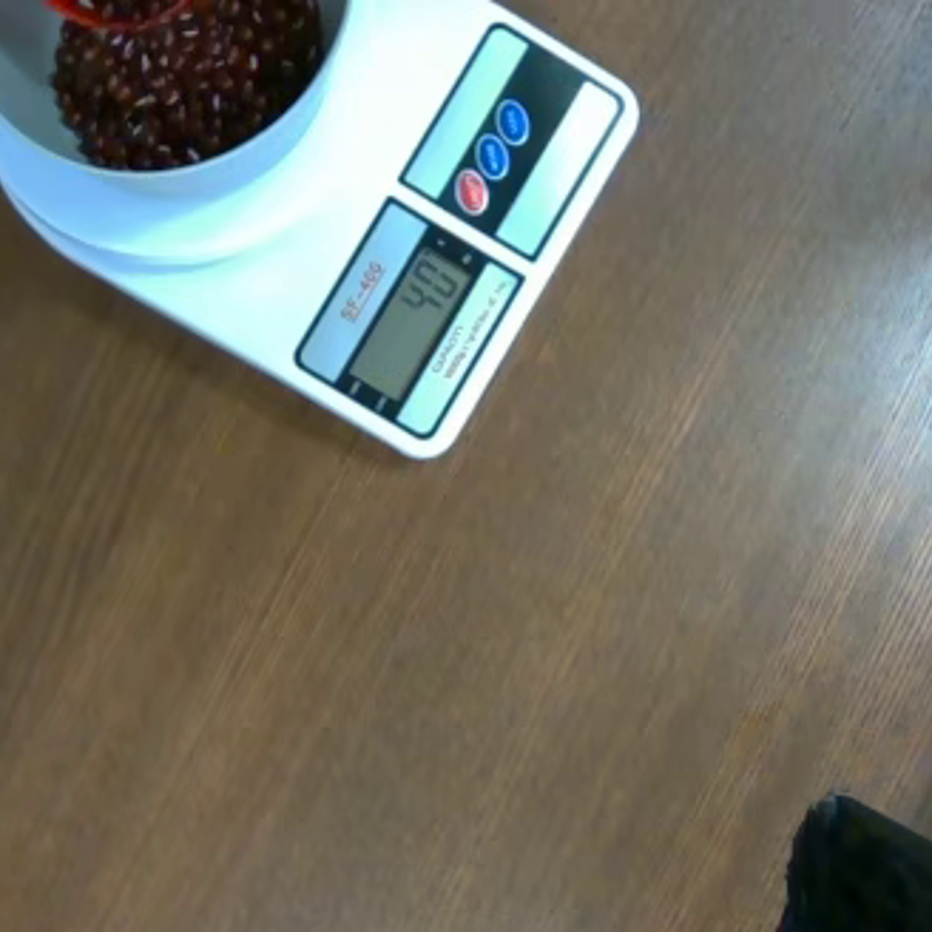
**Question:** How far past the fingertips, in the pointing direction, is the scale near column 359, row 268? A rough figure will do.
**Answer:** 25 centimeters.

